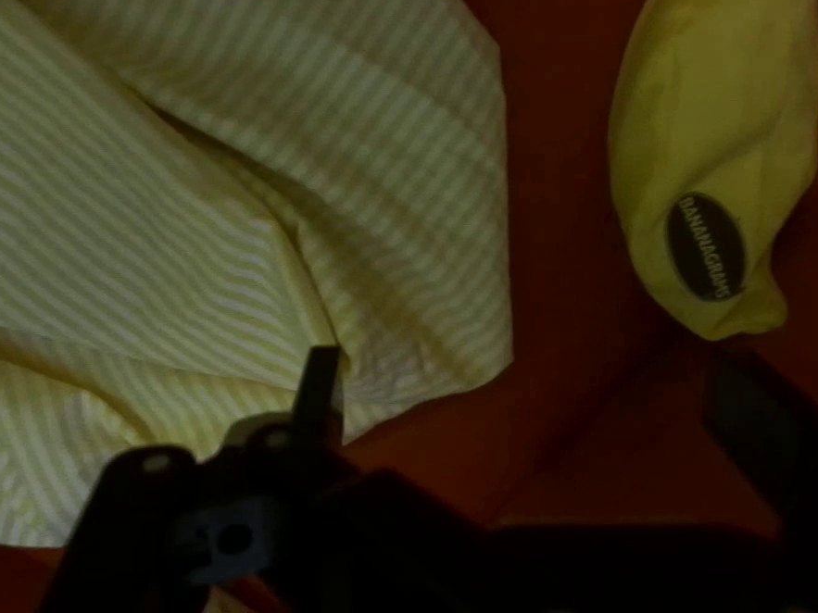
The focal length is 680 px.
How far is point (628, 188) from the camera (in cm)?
30.4
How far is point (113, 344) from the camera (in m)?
0.293
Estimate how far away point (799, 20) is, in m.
0.274
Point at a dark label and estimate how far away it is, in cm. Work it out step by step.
Position in the image: (707, 253)
Opposite edges: (684, 196), (728, 299)
Span in pixels = √((728 - 684)² + (299 - 196)²) = 112 px
Actual span ≈ 5.1 cm
Distance = focal length × actual span / span in pixels = 680 × 5.1 / 112 = 31.0 cm
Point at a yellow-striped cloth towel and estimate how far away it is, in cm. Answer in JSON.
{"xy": [156, 143], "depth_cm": 24.9}
